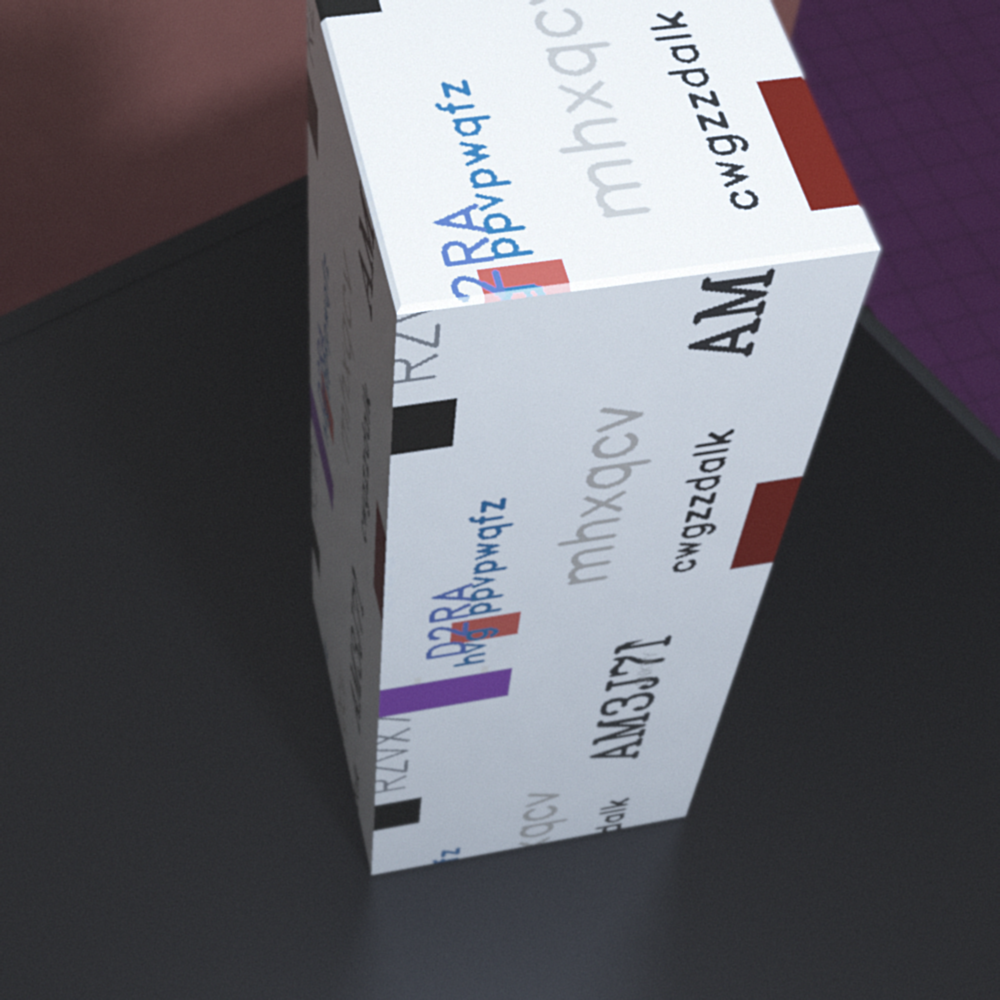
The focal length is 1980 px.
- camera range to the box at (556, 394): 297 millimeters
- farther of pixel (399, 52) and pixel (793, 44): pixel (793, 44)
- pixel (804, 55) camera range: 2275 millimeters
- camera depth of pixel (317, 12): 306 millimeters
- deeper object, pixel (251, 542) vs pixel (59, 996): pixel (251, 542)
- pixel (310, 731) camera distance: 448 millimeters
